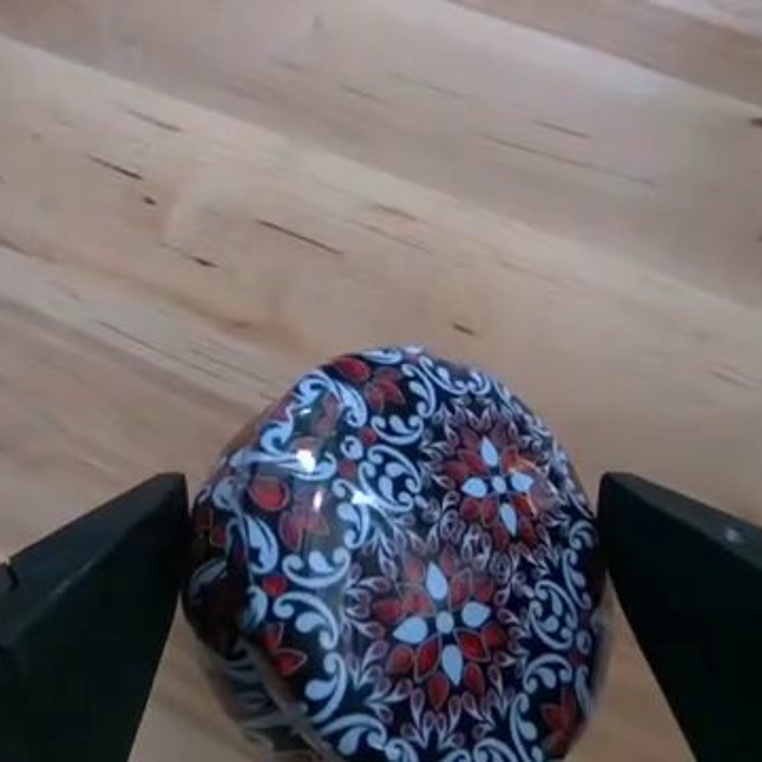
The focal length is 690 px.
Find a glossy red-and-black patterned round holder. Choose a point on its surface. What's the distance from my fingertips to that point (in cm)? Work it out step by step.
Where the fingertips would meet: pixel (408, 503), depth ≈ 10.9 cm
Glossy red-and-black patterned round holder: pixel (392, 595), depth ≈ 8.8 cm
Ahead = object depth - fingertip depth = 8.8 - 10.9 = -2.1 cm
Right of the fingertips ≈ -0.4 cm
Down from the fingertips ≈ 0.8 cm
Distance = √(ahead² + right² + down²) = √((-2.1)² + (-0.4)² + 0.8²) = 2.3 cm
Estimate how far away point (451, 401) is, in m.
0.102
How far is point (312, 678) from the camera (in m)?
0.082
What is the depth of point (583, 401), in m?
0.140
